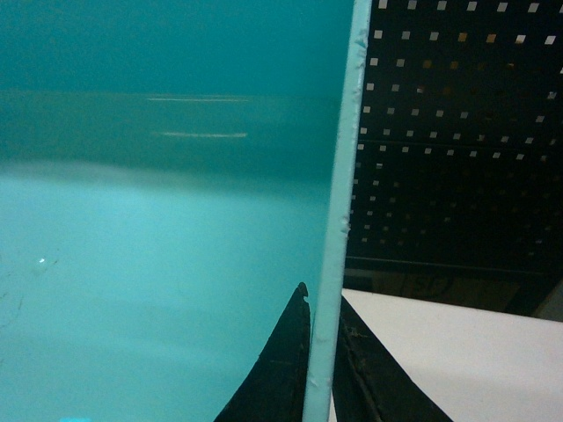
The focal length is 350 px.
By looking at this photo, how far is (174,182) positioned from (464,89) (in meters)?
0.482

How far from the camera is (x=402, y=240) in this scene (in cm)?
72.1

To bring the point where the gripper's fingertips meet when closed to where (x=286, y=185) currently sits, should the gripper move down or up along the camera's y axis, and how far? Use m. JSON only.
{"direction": "up", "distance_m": 0.039}

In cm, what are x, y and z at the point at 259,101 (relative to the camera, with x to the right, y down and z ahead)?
(-1.5, -6.2, 18.5)

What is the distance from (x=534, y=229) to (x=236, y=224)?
27.05 inches

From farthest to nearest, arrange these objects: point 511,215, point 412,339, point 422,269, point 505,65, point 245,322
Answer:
1. point 422,269
2. point 511,215
3. point 505,65
4. point 412,339
5. point 245,322

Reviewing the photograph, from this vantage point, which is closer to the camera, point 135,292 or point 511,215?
point 135,292

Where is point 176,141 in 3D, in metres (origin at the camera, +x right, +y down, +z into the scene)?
(-0.060, -0.041, 0.189)

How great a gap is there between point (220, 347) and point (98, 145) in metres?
0.131

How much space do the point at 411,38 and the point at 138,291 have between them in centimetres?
47.4

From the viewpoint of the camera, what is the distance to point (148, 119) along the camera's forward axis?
195 millimetres

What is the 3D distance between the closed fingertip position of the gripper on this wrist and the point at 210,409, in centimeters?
8.8

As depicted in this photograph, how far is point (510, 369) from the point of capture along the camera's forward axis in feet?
1.220

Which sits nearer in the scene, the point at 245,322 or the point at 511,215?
the point at 245,322

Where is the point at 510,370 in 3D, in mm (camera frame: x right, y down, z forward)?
(236, 162, 371)

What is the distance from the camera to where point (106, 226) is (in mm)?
183

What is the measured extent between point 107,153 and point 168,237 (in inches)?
2.53

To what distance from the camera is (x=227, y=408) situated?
6.1cm

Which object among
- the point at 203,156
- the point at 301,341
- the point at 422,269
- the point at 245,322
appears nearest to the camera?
the point at 301,341

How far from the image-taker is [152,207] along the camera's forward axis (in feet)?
0.596

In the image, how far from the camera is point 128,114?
0.198 meters

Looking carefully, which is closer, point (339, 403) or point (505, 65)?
point (339, 403)

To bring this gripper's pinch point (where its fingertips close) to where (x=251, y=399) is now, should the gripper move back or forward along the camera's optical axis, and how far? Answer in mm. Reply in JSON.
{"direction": "back", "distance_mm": 39}

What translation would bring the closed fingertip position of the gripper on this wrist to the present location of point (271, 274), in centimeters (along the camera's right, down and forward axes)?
(-1.7, 0.3, 6.1)

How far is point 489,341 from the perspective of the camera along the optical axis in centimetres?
39.5

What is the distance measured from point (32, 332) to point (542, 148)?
26.42 inches

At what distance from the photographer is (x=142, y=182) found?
186 millimetres
